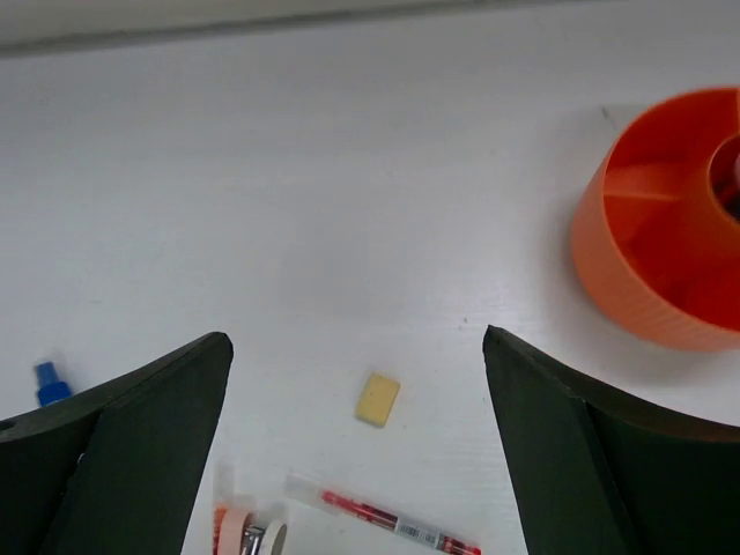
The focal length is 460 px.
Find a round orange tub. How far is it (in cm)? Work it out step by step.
Position in the image: (656, 222)
Opposite edges: (655, 106), (655, 341)
Size in pixels = 341 − 106 = 235 px
Actual size ≈ 14.1 cm
Distance from the camera = focal length × actual size ÷ size in pixels = 460 × 14.1 ÷ 235 = 27.6 cm
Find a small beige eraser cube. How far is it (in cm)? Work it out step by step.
Position in the image: (382, 390)
Opposite edges: (368, 423), (386, 377)
Size in pixels = √((386 − 368)² + (423 − 377)²) = 49 px
Actual size ≈ 3.4 cm
Distance from the camera = focal length × actual size ÷ size in pixels = 460 × 3.4 ÷ 49 = 31.9 cm
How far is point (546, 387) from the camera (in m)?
0.095
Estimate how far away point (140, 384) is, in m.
0.098
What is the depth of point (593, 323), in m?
0.330
